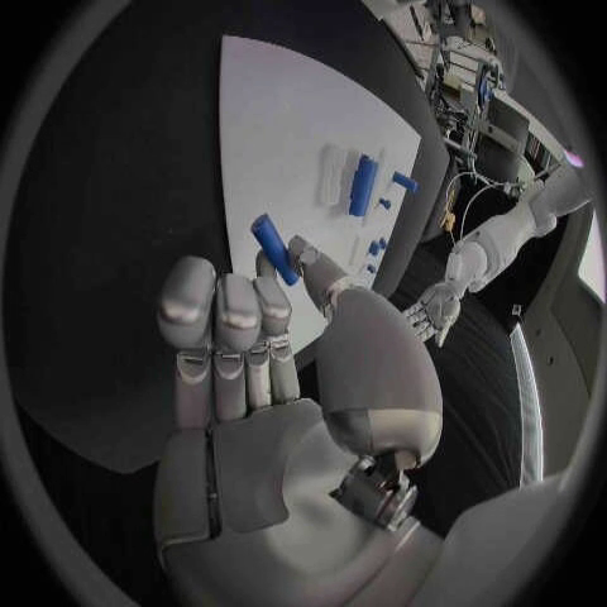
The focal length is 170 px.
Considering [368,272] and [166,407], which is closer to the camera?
[166,407]

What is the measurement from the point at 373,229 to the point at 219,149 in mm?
288

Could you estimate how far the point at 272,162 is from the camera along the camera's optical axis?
0.130 m

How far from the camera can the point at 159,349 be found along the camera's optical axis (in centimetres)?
15.1

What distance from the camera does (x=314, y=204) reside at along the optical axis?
185 mm

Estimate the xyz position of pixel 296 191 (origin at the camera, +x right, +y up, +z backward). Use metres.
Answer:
(-0.002, 0.092, -0.162)

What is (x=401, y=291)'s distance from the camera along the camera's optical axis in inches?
62.92

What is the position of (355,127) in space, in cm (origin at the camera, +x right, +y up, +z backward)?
(6.8, 16.5, -15.3)

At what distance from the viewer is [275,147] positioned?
12.3cm

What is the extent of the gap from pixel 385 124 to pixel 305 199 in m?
0.160

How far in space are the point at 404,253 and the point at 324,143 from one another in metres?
0.545

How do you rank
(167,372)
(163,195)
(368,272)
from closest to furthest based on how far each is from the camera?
(163,195), (167,372), (368,272)

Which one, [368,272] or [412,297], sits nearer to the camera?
[368,272]

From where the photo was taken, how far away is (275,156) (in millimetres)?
128

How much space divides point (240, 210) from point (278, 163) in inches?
1.91

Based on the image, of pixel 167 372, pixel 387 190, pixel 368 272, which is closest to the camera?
pixel 167 372

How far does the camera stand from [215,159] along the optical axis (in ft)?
0.344

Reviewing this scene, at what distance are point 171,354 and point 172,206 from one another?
0.138 metres

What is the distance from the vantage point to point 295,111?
113 millimetres

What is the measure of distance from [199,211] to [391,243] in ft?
1.485

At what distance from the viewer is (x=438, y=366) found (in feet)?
3.241

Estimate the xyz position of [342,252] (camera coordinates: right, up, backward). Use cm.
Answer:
(7.4, 6.8, -27.6)

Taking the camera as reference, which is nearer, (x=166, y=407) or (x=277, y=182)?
(x=277, y=182)
